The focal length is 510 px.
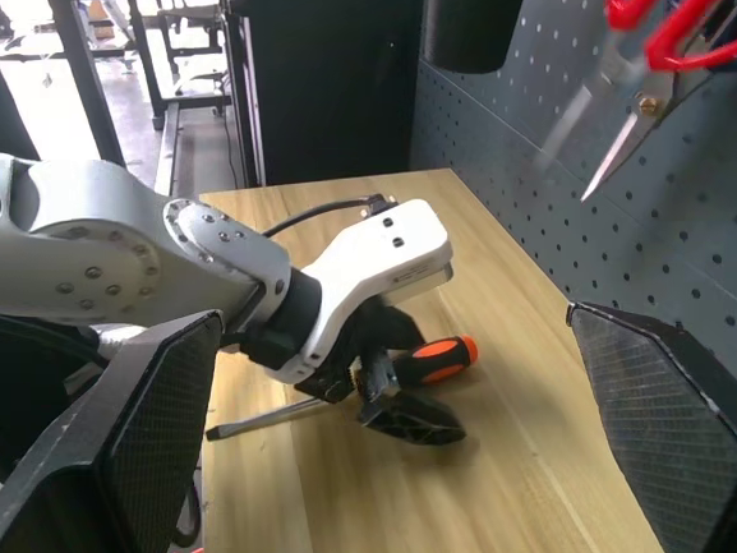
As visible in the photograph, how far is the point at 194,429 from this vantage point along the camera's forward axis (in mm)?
87

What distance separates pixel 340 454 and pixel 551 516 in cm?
12.4

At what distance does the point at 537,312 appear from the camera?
1.374ft

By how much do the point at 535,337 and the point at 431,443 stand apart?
0.143 meters

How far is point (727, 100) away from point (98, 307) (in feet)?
1.015

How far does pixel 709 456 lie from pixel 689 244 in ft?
0.859

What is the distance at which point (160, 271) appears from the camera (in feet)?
0.710

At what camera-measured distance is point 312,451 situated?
1.016 ft

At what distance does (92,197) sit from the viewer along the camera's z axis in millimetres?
193

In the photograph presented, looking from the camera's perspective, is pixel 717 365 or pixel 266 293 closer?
pixel 717 365

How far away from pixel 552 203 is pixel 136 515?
40.2cm

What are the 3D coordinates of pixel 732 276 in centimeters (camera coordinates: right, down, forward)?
(18.7, 0.0, 26.2)

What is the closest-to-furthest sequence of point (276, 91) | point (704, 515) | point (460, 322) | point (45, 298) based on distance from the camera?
point (704, 515), point (45, 298), point (460, 322), point (276, 91)

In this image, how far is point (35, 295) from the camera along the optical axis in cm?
19.4

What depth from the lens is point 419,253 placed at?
263 millimetres

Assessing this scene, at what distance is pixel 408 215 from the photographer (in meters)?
0.284

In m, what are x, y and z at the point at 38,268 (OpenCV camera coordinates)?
(-0.127, -0.003, 0.188)

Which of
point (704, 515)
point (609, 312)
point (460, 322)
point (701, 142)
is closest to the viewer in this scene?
point (704, 515)

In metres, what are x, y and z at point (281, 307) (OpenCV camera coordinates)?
(-0.046, 0.016, 0.265)

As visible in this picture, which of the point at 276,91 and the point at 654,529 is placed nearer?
the point at 654,529

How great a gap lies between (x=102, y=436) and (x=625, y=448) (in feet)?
0.266

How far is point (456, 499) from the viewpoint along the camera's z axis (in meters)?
0.287

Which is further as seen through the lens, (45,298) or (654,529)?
(45,298)
